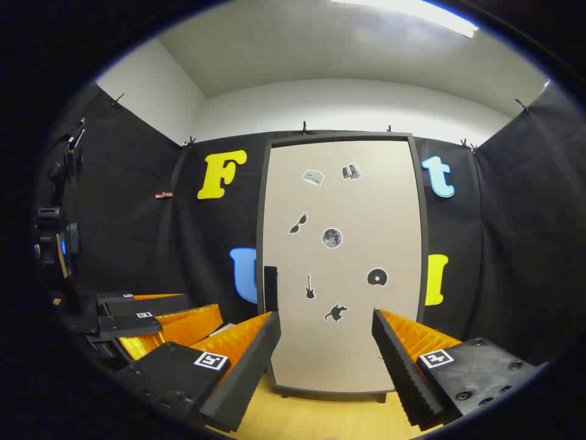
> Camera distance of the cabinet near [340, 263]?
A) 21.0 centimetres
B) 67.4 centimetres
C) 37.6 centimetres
C
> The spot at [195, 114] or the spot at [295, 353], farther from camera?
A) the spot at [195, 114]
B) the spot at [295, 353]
A
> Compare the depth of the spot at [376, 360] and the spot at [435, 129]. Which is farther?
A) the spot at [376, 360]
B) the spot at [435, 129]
B
